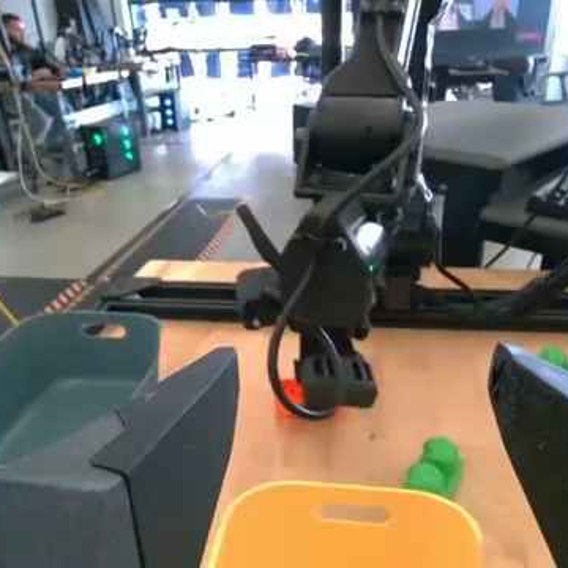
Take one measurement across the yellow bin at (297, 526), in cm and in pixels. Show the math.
Physical size: about 14.4 cm
Edges: (221, 525), (475, 525)
Apparent size = 475 - 221 = 254 px
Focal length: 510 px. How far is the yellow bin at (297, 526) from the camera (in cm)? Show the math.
Depth = focal length * physical size / apparent size = 510 * 14.4 / 254 = 28.9 cm
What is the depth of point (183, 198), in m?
3.871
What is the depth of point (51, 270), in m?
2.781
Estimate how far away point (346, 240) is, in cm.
30.8
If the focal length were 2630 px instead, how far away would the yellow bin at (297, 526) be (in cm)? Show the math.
Depth = focal length * physical size / apparent size = 2630 * 14.4 / 254 = 149.1 cm
